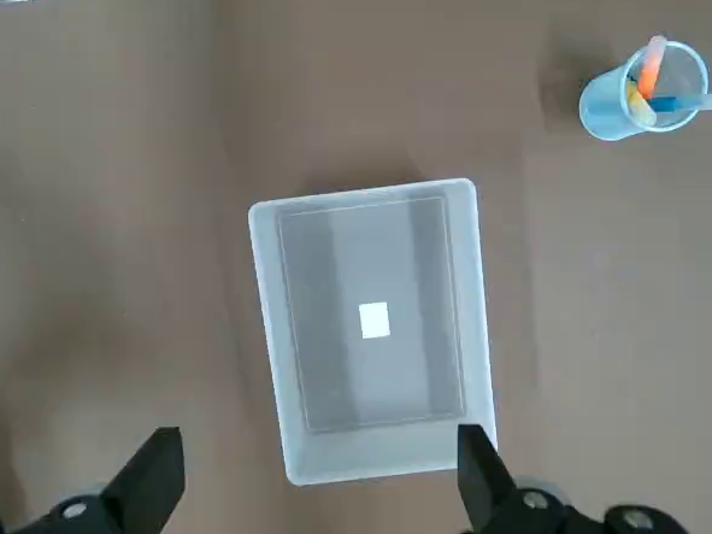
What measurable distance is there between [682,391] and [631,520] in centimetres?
65.7

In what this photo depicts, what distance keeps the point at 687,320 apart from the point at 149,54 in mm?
755

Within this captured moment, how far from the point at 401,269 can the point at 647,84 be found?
1.109 feet

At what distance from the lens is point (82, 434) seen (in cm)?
62.3

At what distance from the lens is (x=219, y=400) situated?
2.025ft

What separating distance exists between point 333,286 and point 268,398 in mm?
174

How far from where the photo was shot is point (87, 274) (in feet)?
1.954

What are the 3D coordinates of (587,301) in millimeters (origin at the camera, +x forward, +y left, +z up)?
(600, -297, -45)

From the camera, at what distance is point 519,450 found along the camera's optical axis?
2.051ft

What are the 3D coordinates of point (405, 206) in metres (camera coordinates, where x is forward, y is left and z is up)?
(0.584, -0.062, 0.075)

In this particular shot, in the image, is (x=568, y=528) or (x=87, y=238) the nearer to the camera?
(x=568, y=528)

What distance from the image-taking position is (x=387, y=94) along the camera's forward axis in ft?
1.863

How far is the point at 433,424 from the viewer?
24.04 inches

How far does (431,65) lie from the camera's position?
0.564m

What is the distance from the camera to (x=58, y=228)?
588mm

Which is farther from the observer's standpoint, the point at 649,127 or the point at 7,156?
the point at 7,156
